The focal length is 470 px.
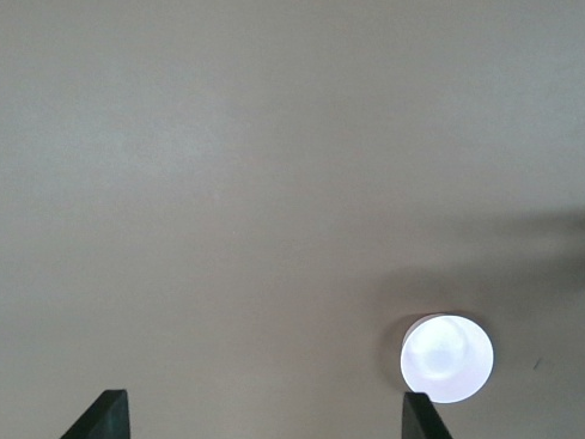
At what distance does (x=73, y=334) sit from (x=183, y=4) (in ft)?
1.51

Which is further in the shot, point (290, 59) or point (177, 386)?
point (177, 386)

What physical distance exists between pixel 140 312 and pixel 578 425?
0.63 metres

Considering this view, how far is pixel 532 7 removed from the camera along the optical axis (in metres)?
0.58

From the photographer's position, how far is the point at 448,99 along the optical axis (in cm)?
59.0

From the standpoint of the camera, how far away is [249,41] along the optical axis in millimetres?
589

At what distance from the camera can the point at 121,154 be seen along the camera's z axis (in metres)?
0.61

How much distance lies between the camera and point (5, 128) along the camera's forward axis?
60.8 centimetres

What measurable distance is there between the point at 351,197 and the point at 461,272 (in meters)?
0.18

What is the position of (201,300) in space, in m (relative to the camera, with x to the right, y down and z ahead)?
(-0.123, 0.111, 0.626)

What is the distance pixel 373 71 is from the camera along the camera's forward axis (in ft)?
1.93

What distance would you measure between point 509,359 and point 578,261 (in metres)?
0.16

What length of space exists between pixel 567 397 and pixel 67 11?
83.8cm

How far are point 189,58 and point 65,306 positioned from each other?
37.4 centimetres

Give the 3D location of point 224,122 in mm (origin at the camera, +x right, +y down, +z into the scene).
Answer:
(-87, -123, 600)

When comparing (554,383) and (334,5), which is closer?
(334,5)

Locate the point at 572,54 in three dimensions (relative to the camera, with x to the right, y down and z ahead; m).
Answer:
(0.347, -0.204, 0.580)

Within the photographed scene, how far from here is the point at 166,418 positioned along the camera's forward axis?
646 mm

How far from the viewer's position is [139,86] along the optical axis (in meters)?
0.60

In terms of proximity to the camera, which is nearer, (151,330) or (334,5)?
(334,5)

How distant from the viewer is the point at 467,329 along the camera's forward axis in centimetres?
60.5
